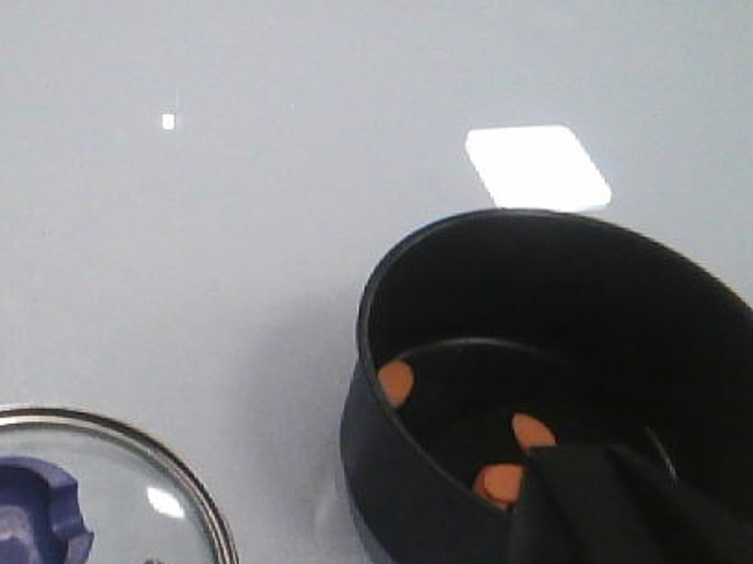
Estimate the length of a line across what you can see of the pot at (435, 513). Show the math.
True span ≈ 17.9 cm
Edges: (346, 484), (752, 310)
Apparent span = sqrt((752 - 346)^2 + (484 - 310)^2) = 442 px
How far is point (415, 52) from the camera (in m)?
0.663
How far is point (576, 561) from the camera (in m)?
0.096
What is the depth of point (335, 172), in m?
0.558
